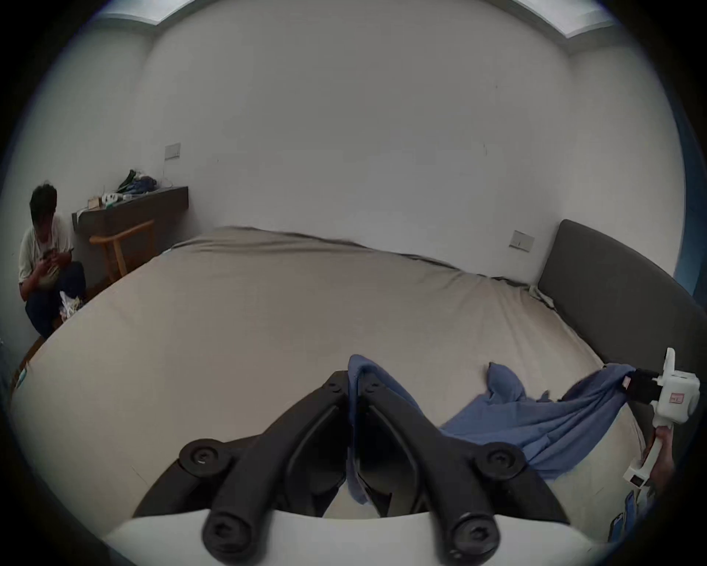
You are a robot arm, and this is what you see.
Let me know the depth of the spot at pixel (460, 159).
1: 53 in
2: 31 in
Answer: 2
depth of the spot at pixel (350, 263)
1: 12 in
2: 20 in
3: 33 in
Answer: 3
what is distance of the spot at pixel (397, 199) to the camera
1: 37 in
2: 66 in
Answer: 1
